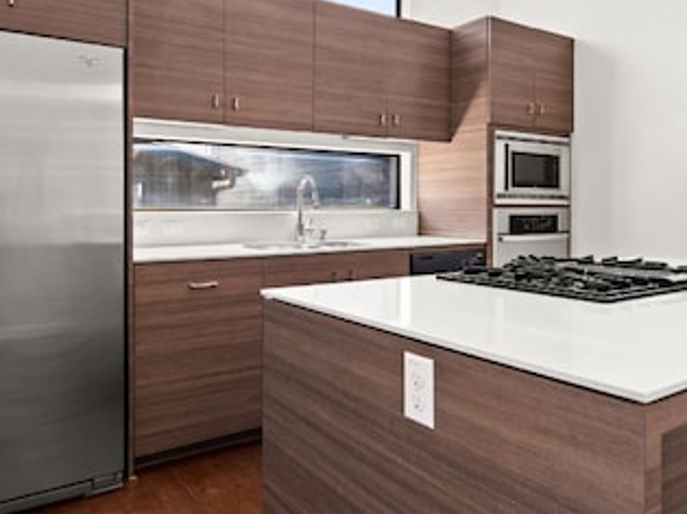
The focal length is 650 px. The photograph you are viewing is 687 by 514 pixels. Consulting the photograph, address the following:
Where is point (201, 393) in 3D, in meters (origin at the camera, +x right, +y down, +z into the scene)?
(-0.63, 0.59, 2.90)

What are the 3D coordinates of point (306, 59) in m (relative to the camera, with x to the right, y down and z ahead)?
(-0.20, -1.08, 3.47)

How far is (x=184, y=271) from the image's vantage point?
2808 mm

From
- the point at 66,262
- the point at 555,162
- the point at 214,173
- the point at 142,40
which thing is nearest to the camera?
the point at 66,262

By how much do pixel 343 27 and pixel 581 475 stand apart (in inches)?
123

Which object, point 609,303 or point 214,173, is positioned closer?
point 609,303

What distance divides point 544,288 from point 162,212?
7.54 ft

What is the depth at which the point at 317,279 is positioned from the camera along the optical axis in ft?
10.5

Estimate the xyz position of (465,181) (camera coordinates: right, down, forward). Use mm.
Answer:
(754, -475, 4049)

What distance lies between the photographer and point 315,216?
3.99m

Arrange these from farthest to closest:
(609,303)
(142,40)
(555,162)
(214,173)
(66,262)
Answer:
1. (555,162)
2. (214,173)
3. (142,40)
4. (66,262)
5. (609,303)

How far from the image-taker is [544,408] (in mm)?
982

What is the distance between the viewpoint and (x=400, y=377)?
1.25 m

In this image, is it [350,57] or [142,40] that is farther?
[350,57]

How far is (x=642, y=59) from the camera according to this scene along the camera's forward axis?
13.0ft

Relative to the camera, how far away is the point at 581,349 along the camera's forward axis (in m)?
1.06

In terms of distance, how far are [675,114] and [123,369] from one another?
332cm

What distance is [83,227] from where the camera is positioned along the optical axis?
8.08ft

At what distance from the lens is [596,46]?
13.8ft

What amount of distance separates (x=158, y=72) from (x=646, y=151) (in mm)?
2898

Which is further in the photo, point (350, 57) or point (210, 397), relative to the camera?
point (350, 57)

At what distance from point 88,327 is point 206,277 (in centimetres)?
56

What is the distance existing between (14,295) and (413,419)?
67.6 inches
